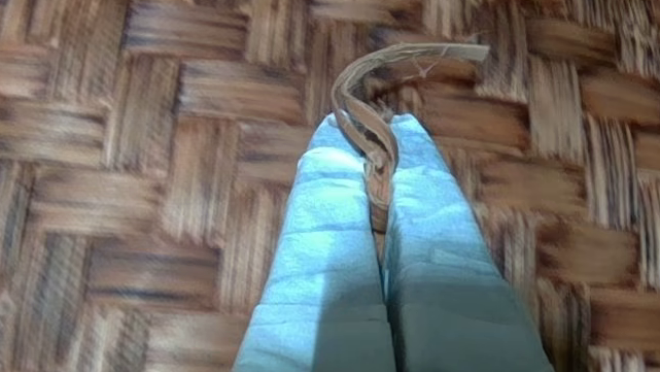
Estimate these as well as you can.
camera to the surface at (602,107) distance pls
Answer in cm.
15.4cm

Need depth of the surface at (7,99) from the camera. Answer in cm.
13.4cm

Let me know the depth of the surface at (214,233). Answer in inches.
5.2in

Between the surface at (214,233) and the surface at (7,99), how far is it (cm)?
5.1cm

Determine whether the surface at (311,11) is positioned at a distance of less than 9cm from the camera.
No

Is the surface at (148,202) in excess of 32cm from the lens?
No

